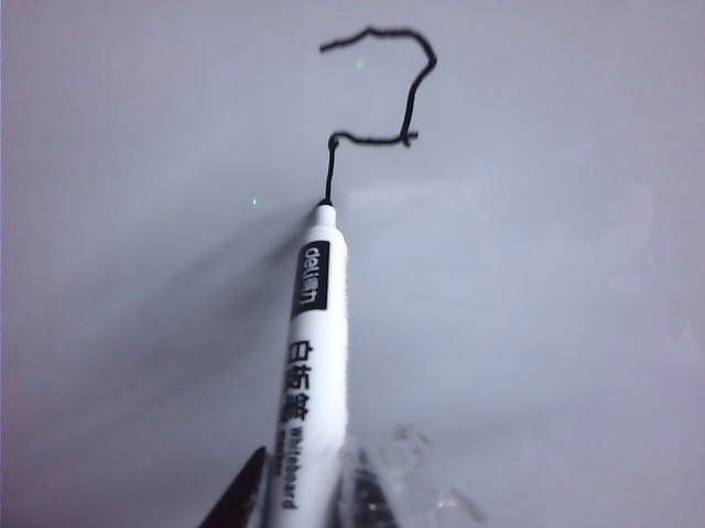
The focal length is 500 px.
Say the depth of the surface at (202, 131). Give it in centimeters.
16.9 cm

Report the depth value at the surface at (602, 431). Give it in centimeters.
17.3 cm

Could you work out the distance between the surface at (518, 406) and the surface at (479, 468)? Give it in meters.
0.034 m

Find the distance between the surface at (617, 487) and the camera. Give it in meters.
0.178 m

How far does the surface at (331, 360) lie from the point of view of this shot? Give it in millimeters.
109 mm

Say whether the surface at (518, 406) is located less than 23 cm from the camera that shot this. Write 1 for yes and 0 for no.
1

